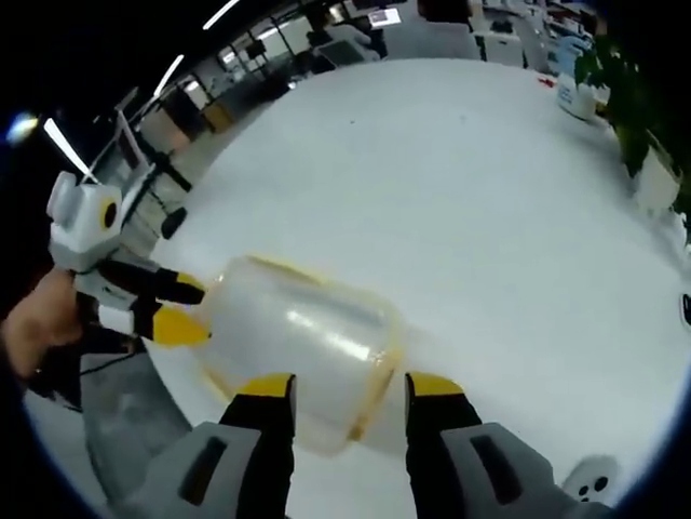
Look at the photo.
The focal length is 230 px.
Work out how much farther pixel (x=343, y=149) lies from the camera than pixel (x=531, y=285) does. Answer in a sentence. Pixel (x=343, y=149) is 191 millimeters farther back.
Work out how much farther pixel (x=189, y=117) lies from the camera than pixel (x=516, y=262) does. Answer in a sentence. Pixel (x=189, y=117) is 3303 millimeters farther back.
Work out how much farther pixel (x=285, y=190) lies from the camera than pixel (x=234, y=278) does. Answer in a sentence. Pixel (x=285, y=190) is 56 millimeters farther back.
What's the depth to pixel (x=506, y=318)? Tell me briefly. Depth: 162 millimeters.
